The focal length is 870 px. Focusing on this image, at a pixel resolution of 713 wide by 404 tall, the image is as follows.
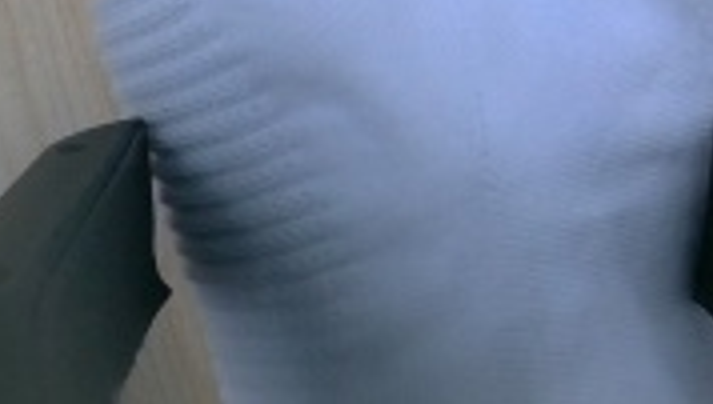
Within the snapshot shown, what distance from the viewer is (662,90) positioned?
3.65 inches

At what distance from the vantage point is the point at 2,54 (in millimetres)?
122

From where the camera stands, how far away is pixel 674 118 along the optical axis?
94 mm

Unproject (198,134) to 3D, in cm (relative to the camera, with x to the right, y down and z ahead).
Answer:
(-1.7, -0.7, 9.3)

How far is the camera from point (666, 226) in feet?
0.314

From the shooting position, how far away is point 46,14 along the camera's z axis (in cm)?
12.1

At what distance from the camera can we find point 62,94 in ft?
0.408

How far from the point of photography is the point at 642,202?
94 millimetres

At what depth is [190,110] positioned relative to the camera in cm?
9.2

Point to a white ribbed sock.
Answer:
(466,142)

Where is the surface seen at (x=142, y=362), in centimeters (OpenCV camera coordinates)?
(-3.3, 2.4, 13.6)
